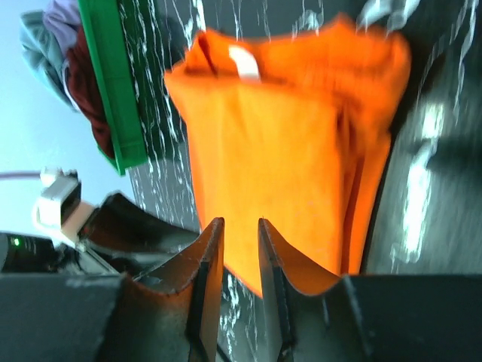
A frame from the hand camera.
Question: In 3D, how far are the fingertips from the pinched orange cloth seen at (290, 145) in centimetres? No need to be exact. Just the number.
Answer: 7

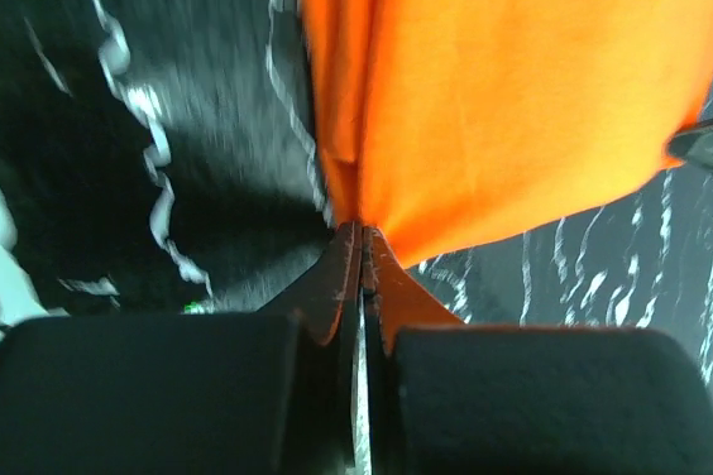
Question: In 3D, how far are the fingertips from the pinched orange cloth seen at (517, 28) in centimetres? No need to be exact. Just the number.
Answer: 9

